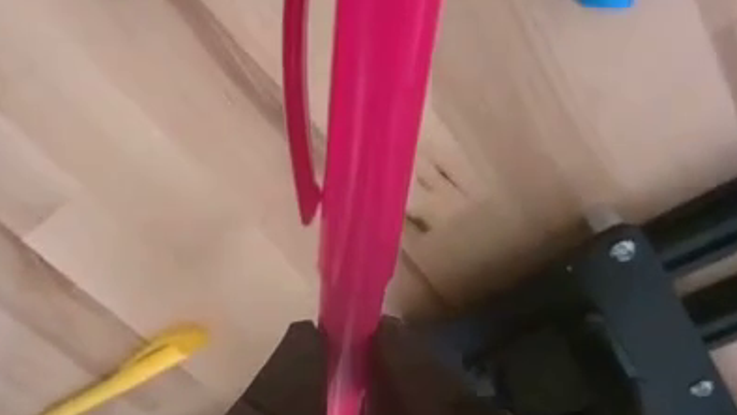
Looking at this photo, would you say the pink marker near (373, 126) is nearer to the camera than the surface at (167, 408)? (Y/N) Y
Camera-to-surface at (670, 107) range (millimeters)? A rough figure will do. ~260 mm
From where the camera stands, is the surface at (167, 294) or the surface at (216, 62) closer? the surface at (216, 62)
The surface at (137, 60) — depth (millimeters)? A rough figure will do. ~223 mm
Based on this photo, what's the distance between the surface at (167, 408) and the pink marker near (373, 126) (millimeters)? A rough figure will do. ~314 mm
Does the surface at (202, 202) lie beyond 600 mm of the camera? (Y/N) N
